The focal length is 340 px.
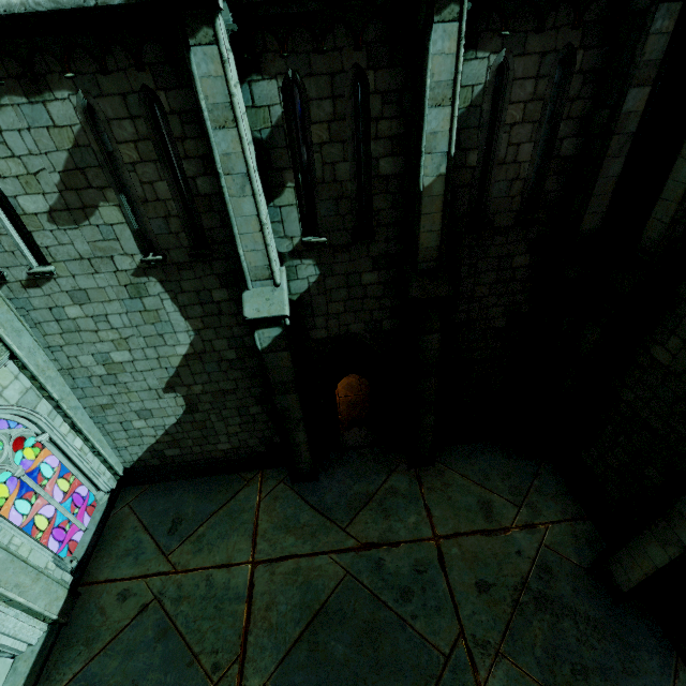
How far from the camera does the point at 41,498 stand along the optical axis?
786cm

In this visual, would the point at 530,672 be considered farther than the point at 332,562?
No

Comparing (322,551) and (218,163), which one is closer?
(218,163)

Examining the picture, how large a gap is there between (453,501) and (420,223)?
6766mm

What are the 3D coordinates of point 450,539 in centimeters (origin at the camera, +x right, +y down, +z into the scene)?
(250, 456, 795)

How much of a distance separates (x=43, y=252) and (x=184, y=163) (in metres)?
3.24

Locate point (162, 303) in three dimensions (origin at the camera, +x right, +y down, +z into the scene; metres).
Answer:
(-3.74, -0.81, 7.10)

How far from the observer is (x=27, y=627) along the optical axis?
6.73 m

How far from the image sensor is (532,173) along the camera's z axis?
20.6 feet

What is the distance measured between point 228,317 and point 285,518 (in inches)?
205

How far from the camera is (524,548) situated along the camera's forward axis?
303 inches

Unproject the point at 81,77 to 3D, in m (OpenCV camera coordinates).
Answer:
(-3.73, -3.79, 4.90)

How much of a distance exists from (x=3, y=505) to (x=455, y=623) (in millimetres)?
9289

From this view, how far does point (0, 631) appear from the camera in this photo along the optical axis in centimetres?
635

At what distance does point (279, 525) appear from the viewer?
8.50 m

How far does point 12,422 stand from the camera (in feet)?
23.5

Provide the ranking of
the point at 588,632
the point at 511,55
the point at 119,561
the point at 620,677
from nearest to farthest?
the point at 511,55 < the point at 620,677 < the point at 588,632 < the point at 119,561

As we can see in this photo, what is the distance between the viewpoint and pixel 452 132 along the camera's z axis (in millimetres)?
5297

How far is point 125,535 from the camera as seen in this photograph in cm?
861

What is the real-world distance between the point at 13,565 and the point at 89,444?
2856 mm

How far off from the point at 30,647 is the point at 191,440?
4752 mm

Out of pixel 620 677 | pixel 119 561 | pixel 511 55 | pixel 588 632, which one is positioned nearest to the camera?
pixel 511 55
